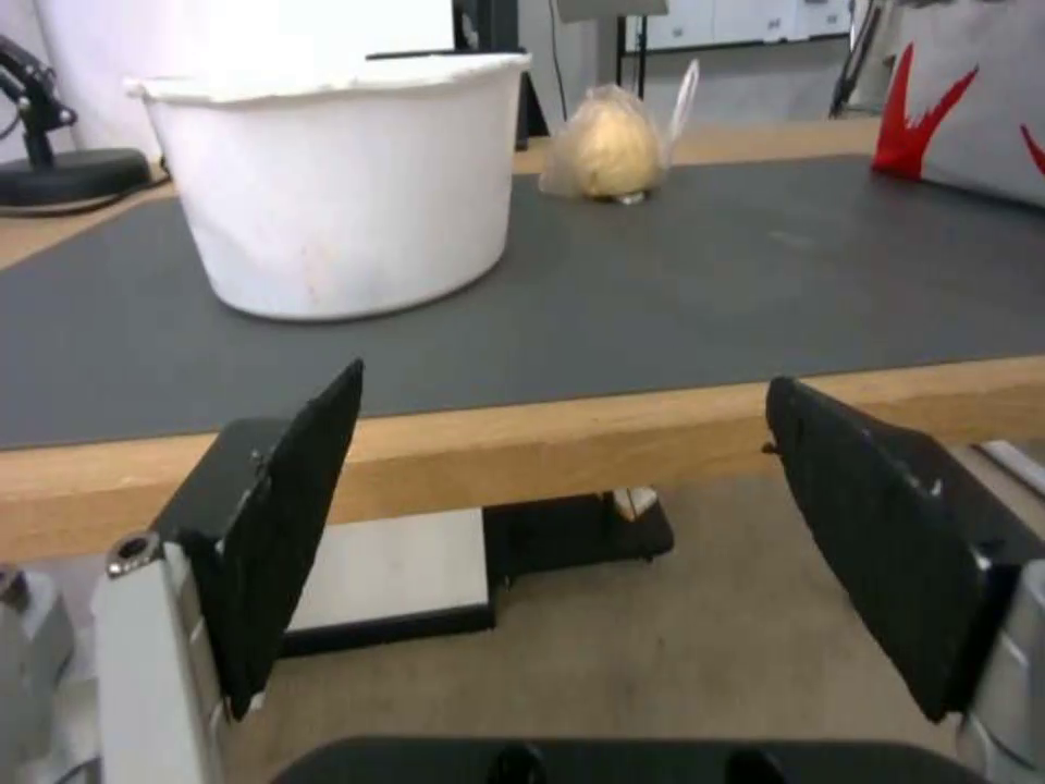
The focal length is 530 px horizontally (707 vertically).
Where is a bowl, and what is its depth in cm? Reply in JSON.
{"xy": [337, 185], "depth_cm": 25.2}
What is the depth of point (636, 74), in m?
2.708
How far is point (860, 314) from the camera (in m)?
0.279
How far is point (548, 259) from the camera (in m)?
0.362
